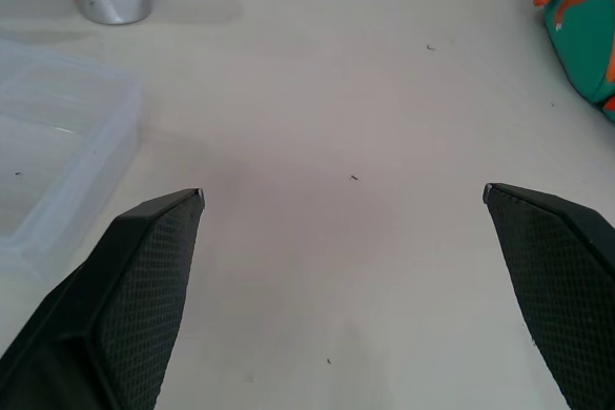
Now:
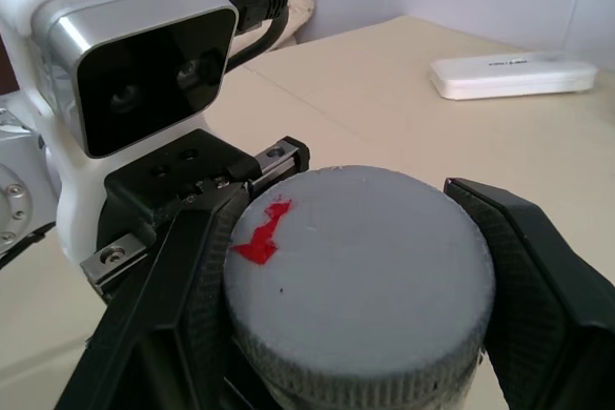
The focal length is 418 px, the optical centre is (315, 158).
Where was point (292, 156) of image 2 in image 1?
out of view
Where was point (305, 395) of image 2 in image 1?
out of view
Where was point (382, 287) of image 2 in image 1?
out of view
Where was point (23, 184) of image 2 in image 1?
out of view
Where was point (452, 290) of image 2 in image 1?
out of view
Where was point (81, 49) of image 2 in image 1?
out of view
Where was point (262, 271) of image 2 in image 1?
out of view
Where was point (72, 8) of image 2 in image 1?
out of view
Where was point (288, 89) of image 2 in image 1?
out of view
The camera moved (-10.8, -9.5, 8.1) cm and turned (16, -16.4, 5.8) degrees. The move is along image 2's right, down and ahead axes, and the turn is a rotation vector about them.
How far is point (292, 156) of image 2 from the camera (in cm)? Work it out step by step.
In image 1: out of view, so can't triangulate
Depth ≈ 14.2 cm
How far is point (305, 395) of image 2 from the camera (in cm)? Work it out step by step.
In image 1: out of view, so can't triangulate
Depth ≈ 6.3 cm
